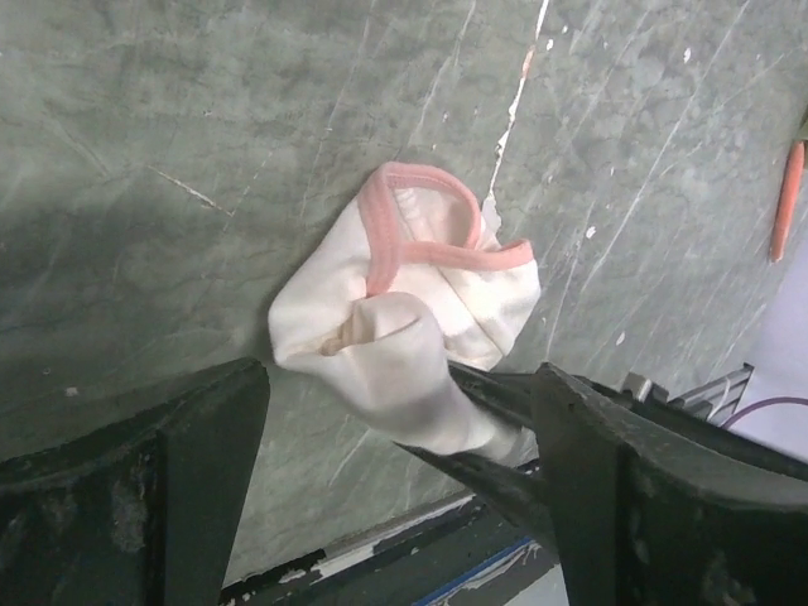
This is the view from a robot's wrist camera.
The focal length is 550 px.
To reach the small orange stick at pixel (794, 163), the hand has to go right.
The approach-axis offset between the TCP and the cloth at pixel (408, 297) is 20 mm.
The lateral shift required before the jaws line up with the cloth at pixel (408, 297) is 4 mm right.
